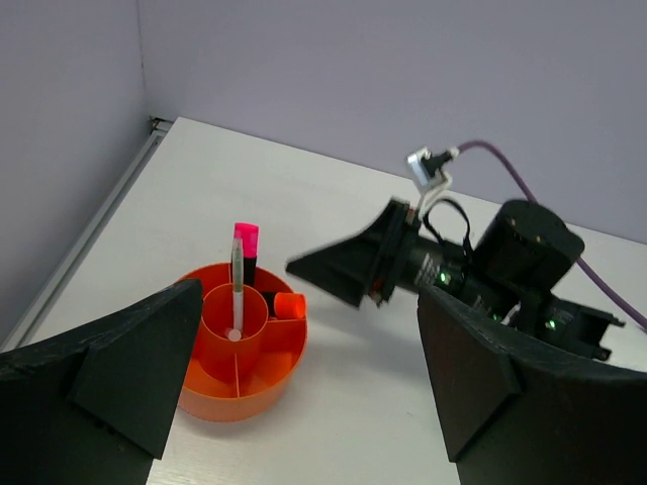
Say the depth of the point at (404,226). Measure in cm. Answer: Somewhere near 34.9 centimetres.
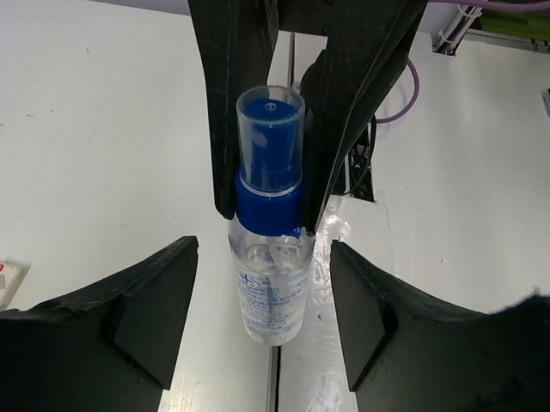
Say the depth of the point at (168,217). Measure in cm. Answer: Somewhere near 44.1 centimetres.
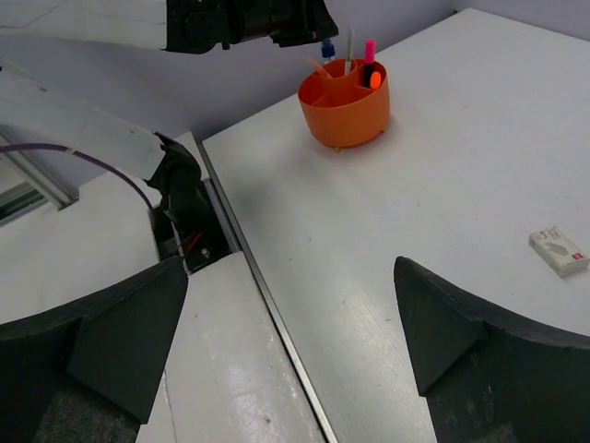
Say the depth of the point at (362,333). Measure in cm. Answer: Somewhere near 40.9 centimetres.
